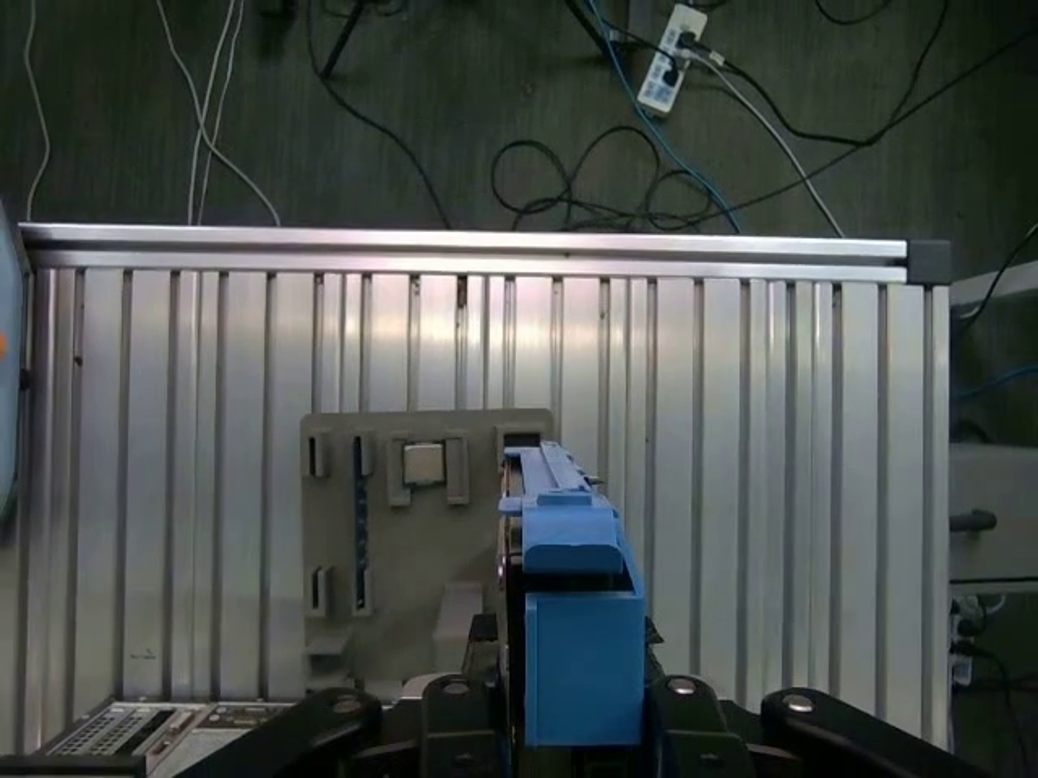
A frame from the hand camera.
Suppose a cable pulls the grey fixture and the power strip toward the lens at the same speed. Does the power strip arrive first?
no
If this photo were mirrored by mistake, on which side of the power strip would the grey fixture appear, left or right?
right
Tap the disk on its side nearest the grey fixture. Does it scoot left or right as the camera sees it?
right
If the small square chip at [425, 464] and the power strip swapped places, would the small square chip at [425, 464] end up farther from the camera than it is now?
yes
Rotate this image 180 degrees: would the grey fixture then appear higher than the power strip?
yes
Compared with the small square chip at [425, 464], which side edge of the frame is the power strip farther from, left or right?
left
